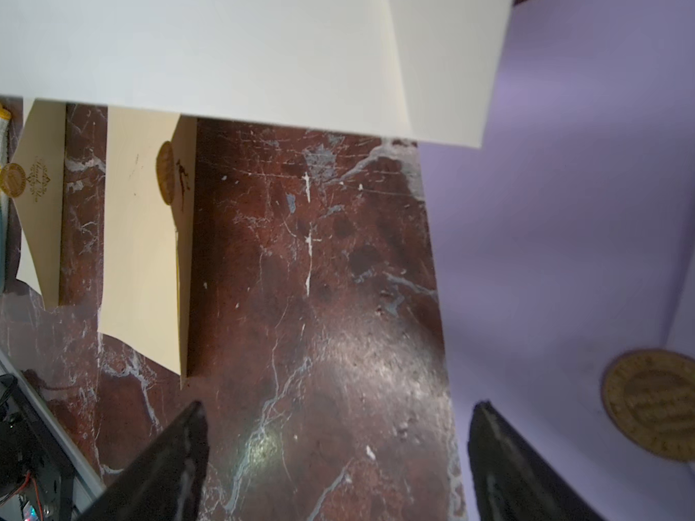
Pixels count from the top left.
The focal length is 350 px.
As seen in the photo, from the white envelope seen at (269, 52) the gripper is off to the right.
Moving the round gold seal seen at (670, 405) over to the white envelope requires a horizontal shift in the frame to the left.
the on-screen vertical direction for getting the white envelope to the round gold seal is down
